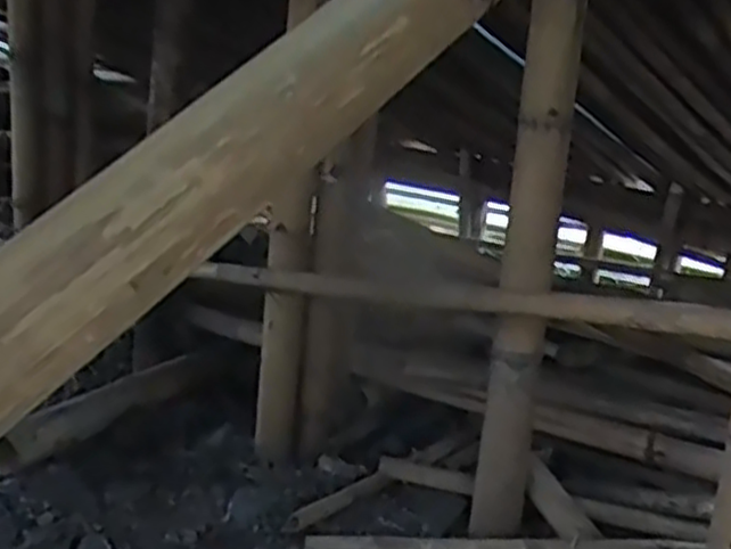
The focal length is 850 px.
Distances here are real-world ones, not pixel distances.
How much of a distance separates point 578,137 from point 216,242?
8.535ft

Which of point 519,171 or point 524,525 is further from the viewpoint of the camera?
point 524,525

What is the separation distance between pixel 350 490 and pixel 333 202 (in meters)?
0.575

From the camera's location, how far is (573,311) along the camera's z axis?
128.6 centimetres

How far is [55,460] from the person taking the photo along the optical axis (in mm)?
1605

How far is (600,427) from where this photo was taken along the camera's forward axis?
67.75 inches

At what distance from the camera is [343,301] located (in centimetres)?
176.9

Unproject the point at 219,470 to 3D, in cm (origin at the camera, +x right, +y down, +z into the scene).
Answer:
(-28.6, 38.4, 166.7)

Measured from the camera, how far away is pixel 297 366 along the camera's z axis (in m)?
1.811

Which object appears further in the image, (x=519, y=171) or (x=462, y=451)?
(x=462, y=451)

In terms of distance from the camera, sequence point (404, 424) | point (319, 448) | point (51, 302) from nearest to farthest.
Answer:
point (51, 302), point (319, 448), point (404, 424)

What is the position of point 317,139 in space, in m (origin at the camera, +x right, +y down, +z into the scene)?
(-0.026, -0.072, 0.454)

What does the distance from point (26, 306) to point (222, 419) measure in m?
1.549

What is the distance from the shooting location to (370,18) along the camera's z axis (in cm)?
46.6

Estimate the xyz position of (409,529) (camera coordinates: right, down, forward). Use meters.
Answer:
(0.082, 0.475, 1.586)

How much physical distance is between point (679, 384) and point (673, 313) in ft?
2.624

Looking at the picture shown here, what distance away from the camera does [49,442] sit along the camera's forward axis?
1.614m

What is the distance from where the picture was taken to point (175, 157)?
39.9cm

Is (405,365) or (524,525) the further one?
(405,365)

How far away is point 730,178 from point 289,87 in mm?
2328

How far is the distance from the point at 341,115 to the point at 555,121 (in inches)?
38.90

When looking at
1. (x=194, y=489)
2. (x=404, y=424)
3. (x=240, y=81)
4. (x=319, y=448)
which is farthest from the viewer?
(x=404, y=424)

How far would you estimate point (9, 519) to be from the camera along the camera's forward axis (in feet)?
4.578
